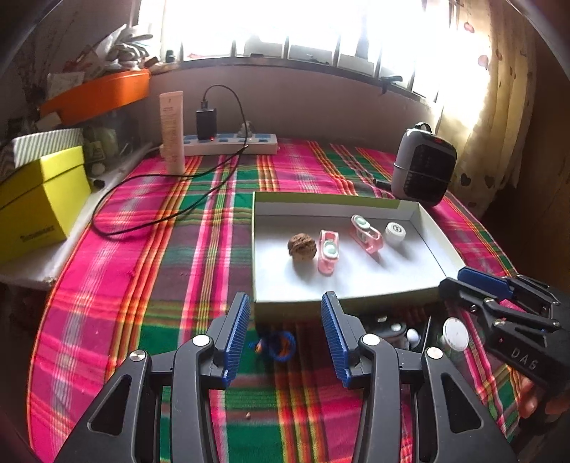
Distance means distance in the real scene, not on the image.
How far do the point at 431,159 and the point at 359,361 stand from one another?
0.356 m

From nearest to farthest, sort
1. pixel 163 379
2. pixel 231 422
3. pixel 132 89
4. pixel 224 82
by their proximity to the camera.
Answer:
pixel 163 379, pixel 231 422, pixel 132 89, pixel 224 82

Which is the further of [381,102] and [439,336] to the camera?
[381,102]

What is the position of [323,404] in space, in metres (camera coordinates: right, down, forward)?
(0.028, 0.117, 0.125)

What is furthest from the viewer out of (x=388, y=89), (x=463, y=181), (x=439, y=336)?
(x=463, y=181)

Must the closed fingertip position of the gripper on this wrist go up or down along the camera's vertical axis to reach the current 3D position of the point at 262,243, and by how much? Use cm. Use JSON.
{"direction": "up", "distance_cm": 3.3}

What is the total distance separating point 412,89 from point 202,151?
0.680 meters

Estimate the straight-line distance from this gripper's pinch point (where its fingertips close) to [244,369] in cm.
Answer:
6.7

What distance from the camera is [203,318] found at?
0.546 feet

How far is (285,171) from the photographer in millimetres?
372

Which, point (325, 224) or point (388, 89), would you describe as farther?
point (388, 89)

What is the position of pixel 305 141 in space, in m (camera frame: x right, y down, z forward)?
(0.055, -0.263, 0.531)

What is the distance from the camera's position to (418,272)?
0.744 feet

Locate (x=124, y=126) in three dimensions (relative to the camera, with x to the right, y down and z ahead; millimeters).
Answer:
(-371, -266, 355)

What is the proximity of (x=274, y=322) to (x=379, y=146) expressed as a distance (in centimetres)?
65.9

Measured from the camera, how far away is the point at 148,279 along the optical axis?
18.5 cm

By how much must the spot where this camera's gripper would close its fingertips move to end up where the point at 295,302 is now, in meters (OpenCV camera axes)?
(0.008, 0.007, 0.018)

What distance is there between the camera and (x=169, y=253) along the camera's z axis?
213 mm

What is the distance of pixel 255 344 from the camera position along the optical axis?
15.6cm

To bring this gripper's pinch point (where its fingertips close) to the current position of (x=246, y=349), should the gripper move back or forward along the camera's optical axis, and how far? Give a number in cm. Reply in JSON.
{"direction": "forward", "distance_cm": 2.3}

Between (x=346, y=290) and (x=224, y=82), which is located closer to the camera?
(x=346, y=290)

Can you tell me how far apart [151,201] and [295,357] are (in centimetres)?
27.9

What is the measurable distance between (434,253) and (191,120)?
616 millimetres

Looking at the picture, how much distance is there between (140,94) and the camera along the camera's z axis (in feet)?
1.103

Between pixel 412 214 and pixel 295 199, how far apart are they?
186 mm

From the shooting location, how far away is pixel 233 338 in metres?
0.082

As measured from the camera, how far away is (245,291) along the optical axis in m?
0.191
